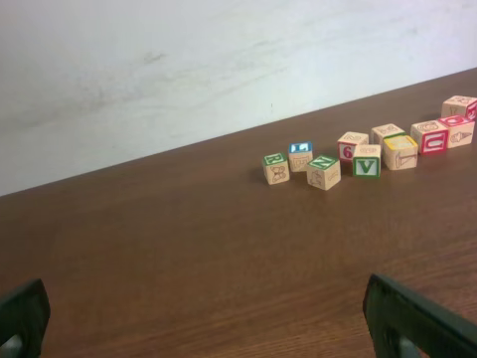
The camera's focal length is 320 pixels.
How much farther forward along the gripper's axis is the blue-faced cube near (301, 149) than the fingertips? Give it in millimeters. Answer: 345 millimeters.
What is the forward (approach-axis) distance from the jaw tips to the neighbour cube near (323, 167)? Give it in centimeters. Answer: 29 centimeters.
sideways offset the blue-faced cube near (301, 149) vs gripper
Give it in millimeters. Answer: Right: 128 millimeters.
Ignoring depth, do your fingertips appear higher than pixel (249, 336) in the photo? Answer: Yes.
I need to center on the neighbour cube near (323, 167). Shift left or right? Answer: Right.
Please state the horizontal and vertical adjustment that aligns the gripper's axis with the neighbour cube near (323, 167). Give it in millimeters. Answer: Right: 140 millimeters, down: 87 millimeters.
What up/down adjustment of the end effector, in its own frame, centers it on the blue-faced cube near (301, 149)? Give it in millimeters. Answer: Down: 85 millimeters.
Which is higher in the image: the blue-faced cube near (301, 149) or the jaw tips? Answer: The blue-faced cube near (301, 149).
